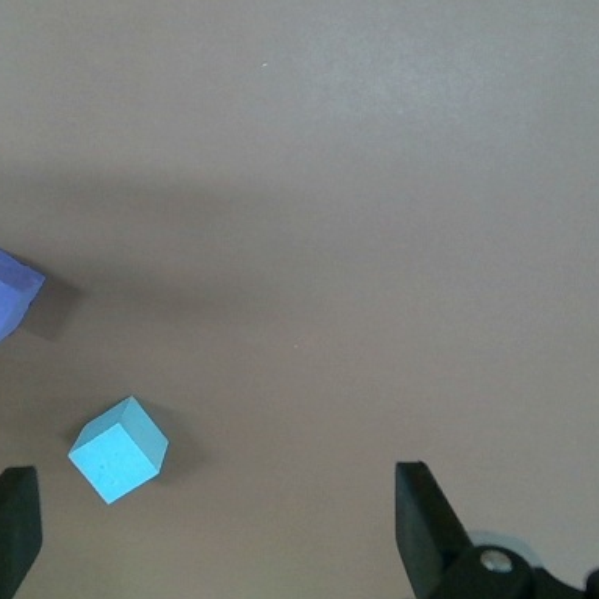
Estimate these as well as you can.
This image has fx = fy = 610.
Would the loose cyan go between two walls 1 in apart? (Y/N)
N

